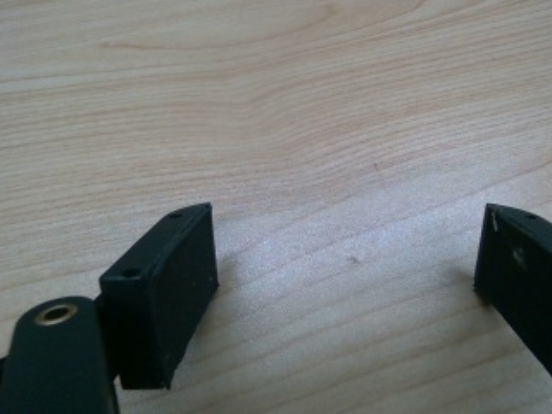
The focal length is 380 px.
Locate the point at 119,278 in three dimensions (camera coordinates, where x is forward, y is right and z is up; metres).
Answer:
(0.064, -0.026, -0.012)

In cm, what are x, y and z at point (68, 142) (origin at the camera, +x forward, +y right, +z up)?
(13.7, -7.2, 2.3)

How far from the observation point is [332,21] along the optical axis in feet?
0.522

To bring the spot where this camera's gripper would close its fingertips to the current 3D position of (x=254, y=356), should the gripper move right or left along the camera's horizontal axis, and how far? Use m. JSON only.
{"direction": "left", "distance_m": 0.025}

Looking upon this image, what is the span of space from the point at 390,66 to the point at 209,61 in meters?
0.072

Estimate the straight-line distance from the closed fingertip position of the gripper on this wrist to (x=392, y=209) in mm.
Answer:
18

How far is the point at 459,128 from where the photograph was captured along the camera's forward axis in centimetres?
12.8

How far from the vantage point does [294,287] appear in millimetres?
106

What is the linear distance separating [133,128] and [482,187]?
0.399ft

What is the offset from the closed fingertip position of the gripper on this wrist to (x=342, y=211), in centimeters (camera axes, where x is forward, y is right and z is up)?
(0.4, 0.1, 0.6)

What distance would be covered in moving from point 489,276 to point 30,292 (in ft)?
0.409

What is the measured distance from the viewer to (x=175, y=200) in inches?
4.83

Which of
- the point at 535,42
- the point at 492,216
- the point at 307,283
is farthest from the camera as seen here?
the point at 535,42

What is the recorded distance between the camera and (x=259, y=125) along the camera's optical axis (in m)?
0.135

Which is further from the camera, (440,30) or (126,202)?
(440,30)

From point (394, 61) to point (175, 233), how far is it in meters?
0.115

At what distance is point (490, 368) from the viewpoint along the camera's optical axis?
3.60 inches

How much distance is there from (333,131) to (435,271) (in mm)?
58

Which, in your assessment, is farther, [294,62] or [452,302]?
[294,62]

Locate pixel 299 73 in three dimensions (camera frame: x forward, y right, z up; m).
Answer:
(0.146, 0.009, 0.052)

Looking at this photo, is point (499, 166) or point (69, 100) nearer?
point (499, 166)

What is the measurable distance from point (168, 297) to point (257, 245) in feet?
0.148

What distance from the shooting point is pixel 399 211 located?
0.115 m

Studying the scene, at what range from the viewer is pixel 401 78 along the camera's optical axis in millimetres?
141

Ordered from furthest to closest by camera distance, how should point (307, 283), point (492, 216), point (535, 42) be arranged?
point (535, 42), point (307, 283), point (492, 216)

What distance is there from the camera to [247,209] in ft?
0.391

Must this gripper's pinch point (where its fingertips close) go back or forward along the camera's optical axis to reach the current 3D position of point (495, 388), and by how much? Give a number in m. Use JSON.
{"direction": "back", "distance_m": 0.023}
